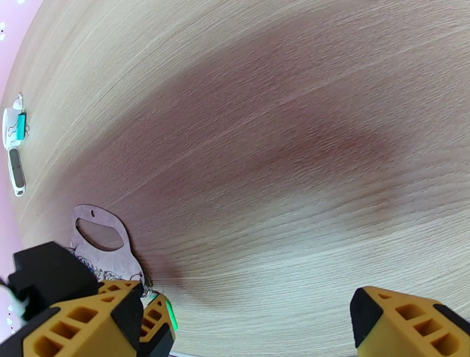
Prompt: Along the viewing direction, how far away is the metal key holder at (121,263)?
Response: Looks like 22.6 cm.

